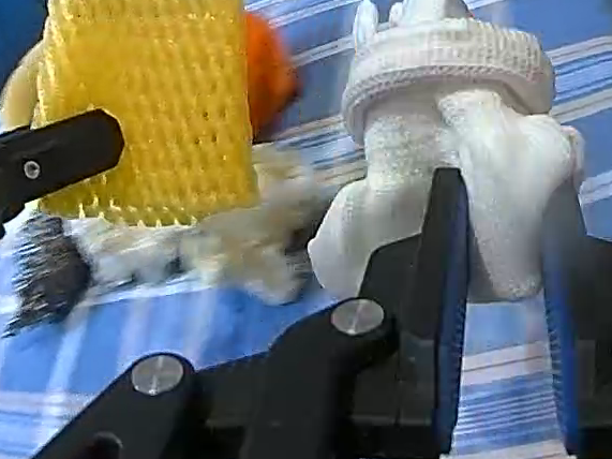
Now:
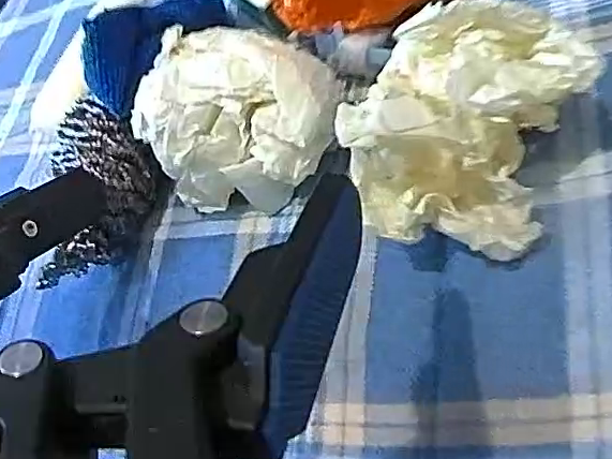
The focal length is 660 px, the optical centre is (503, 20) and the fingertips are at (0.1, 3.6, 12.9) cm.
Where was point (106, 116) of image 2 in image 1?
[49, 223]
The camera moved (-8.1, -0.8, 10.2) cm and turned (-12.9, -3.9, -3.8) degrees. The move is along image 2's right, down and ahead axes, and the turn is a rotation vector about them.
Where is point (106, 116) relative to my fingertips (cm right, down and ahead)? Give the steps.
In image 1: (49, 223)
Lens distortion: too large to triangulate
Depth by eye ≈ 20.0 cm
Right of the camera ≈ -14.0 cm
Down from the camera ≈ 3.4 cm
From the fingertips = (right, down, depth) - fingertips = (-14.0, 3.4, 20.0) - (0.1, 3.6, 12.9) = (-14.1, -0.2, 7.1) cm
Between the fingers? no
